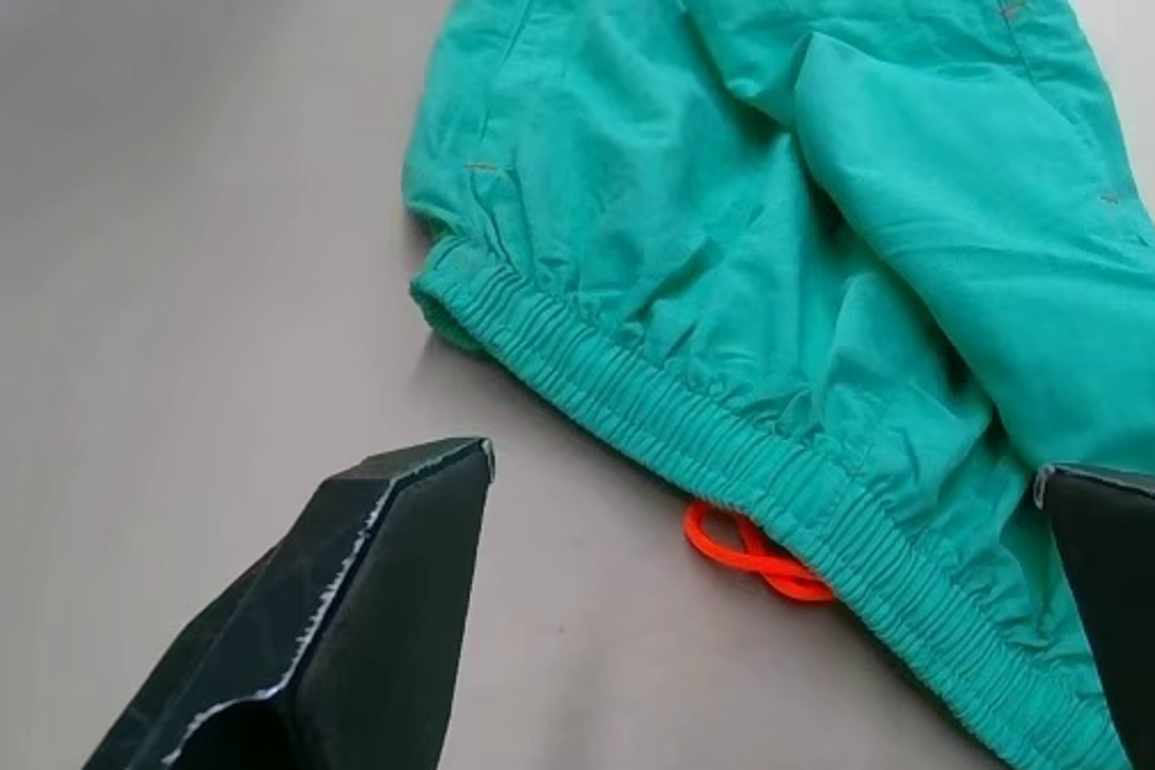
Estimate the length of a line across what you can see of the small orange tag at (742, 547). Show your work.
Actual size ~ 4.1 cm
Endpoints: (684, 518), (832, 592)
Size in the image = sqrt((832 - 684)**2 + (592 - 518)**2) = 165 px
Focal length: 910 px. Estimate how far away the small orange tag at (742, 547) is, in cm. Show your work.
Depth = focal length * actual size / size in the image = 910 * 4.1 / 165 = 22.6 cm
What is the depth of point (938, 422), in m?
0.24
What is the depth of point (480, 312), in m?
0.23
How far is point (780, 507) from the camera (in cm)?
21.8
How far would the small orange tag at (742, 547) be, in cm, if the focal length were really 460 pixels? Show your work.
Depth = focal length * actual size / size in the image = 460 * 4.1 / 165 = 11.4 cm
